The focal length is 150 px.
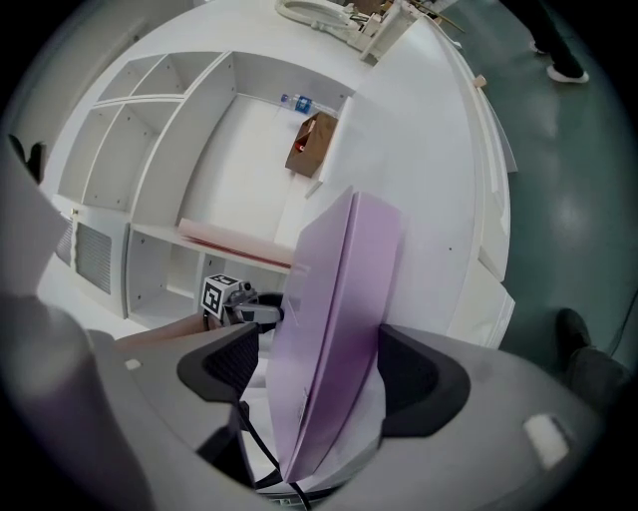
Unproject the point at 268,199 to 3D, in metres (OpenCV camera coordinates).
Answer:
(-0.214, -0.229, 0.608)

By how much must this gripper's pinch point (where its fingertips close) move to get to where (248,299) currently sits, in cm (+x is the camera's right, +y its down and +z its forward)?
(-13.8, 4.5, 18.3)

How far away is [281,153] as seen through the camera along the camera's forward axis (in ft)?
1.948

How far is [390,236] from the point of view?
8.9cm

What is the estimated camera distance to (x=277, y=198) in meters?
0.618

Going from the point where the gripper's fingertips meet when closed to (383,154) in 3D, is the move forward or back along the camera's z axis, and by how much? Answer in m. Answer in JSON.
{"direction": "forward", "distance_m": 0.057}

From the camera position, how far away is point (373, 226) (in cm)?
8.6

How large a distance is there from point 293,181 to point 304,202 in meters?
0.102

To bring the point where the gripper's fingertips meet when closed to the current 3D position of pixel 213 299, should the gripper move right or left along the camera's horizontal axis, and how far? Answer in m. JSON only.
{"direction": "left", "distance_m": 0.198}

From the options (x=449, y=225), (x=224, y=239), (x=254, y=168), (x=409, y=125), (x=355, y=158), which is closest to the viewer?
(x=449, y=225)

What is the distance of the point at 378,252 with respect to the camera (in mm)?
87

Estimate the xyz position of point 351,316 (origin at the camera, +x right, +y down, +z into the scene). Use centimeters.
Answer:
(1.9, 3.7, 8.1)

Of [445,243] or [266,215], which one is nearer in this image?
[445,243]

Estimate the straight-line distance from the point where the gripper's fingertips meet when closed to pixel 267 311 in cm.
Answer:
17.6

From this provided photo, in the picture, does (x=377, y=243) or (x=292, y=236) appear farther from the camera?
(x=292, y=236)

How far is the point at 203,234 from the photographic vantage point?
1.015ft

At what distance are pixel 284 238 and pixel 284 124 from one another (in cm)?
54.3

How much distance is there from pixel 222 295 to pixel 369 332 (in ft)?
0.886

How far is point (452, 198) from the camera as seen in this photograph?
75mm

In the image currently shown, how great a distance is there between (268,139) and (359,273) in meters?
0.751

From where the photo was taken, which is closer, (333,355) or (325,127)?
(333,355)

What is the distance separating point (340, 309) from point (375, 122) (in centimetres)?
29.8

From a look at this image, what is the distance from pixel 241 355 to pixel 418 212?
5.88 inches

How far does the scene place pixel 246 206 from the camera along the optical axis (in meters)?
0.586

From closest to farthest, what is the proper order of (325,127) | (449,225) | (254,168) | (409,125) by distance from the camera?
(449,225), (409,125), (325,127), (254,168)

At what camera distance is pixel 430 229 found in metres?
0.089

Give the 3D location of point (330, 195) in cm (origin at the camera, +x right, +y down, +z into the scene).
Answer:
(2.7, -13.0, 32.7)
